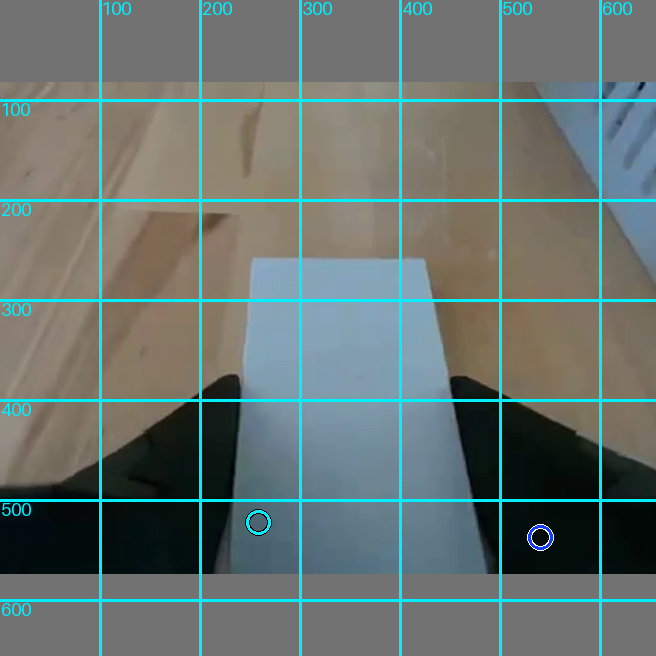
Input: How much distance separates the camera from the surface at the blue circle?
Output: 7.5 cm
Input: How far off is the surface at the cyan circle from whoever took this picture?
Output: 8.6 cm
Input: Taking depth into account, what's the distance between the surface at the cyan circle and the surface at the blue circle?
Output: 5.1 cm
